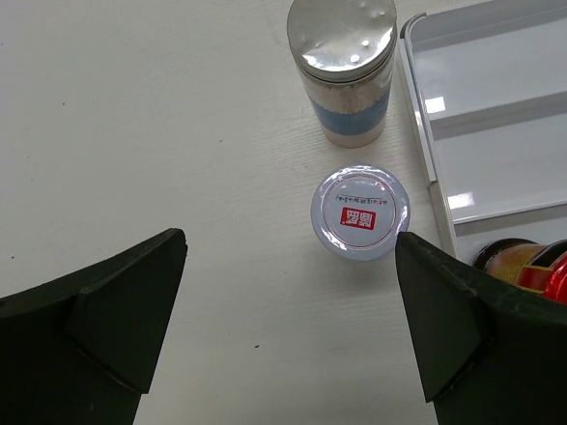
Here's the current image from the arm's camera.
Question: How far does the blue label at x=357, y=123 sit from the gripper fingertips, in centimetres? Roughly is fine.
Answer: 14

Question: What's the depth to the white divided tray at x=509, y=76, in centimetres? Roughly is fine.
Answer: 31

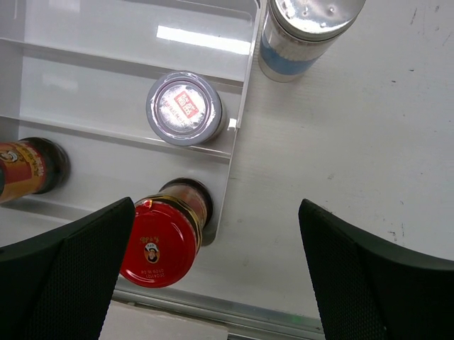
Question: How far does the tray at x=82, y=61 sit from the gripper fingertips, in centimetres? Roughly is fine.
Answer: 28

